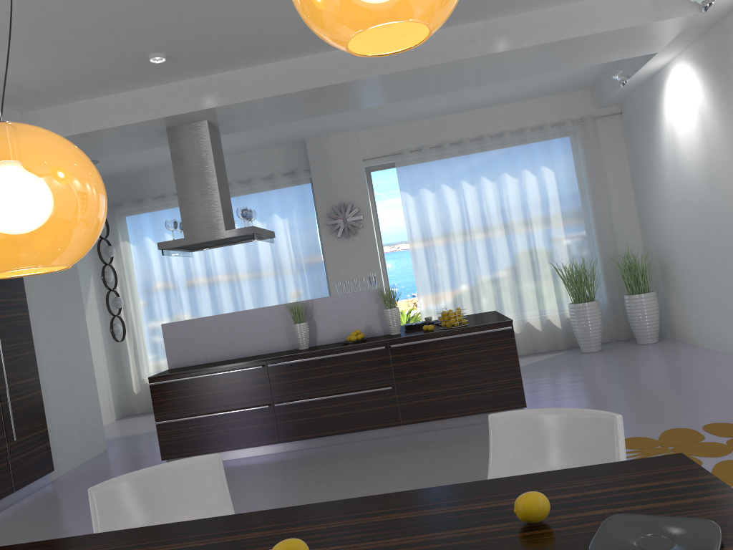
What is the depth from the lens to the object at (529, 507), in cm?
146.3
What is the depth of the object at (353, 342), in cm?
583.5
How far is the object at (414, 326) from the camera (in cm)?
623.0
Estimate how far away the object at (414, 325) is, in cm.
623.0
